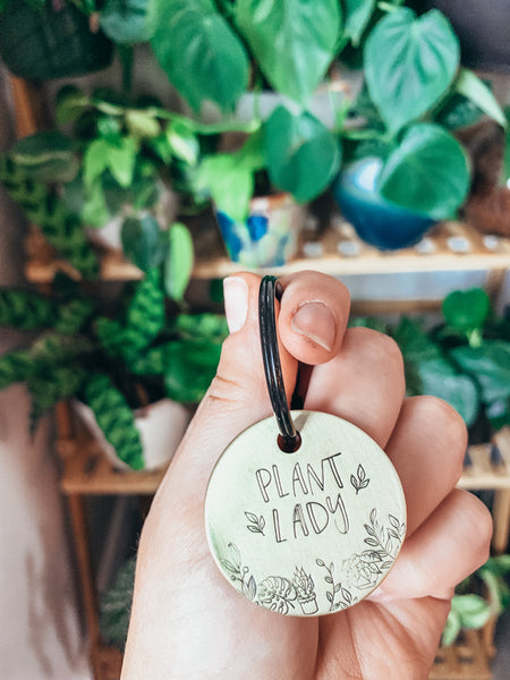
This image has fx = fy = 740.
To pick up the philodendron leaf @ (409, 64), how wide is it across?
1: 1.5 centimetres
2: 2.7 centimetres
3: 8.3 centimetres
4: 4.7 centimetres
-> 3
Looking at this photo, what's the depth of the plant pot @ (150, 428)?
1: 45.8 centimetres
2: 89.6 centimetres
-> 2
